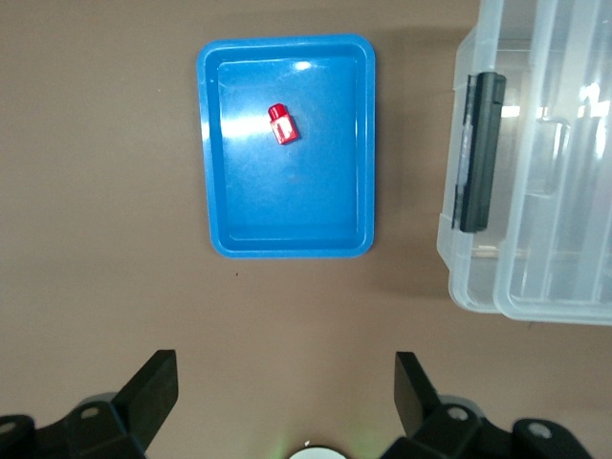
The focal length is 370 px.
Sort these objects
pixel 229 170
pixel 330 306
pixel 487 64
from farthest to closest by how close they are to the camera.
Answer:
pixel 330 306 > pixel 229 170 > pixel 487 64

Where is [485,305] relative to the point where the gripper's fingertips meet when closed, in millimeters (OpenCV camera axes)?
(226, 26, 286)

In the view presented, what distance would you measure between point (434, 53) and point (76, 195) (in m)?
0.620

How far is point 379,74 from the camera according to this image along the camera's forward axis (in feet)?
1.830

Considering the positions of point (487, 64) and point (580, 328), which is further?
point (580, 328)

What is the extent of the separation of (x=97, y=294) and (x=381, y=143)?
22.02 inches

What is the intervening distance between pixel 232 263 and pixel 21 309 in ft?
1.346

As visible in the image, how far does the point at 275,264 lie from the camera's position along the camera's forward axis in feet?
2.075

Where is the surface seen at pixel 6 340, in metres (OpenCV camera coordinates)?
(-0.570, 0.202, 0.692)

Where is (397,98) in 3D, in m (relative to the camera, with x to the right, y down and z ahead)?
(0.135, -0.207, 0.564)

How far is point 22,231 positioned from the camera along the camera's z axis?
64.3cm

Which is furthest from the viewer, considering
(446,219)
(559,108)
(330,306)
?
(330,306)

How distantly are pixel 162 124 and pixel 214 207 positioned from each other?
0.158 metres

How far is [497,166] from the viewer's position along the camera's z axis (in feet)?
1.892

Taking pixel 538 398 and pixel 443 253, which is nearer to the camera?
pixel 443 253

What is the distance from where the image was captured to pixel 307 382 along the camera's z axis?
0.679 metres

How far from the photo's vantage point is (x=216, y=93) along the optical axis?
0.570m

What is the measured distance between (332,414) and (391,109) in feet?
1.806

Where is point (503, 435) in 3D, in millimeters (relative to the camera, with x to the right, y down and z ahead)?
(54, 56, 102)

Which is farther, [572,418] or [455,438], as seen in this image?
[572,418]

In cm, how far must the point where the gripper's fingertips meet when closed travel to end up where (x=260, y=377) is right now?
56.1

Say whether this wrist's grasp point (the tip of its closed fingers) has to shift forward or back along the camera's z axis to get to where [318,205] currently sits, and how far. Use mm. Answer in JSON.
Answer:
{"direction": "forward", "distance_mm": 443}

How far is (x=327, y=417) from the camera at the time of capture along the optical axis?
0.693m

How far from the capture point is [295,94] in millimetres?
570

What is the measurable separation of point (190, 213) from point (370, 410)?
19.02 inches

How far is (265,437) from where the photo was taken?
0.710 meters

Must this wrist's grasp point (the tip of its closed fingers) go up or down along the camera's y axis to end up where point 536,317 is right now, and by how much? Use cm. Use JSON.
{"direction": "down", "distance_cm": 4.1}
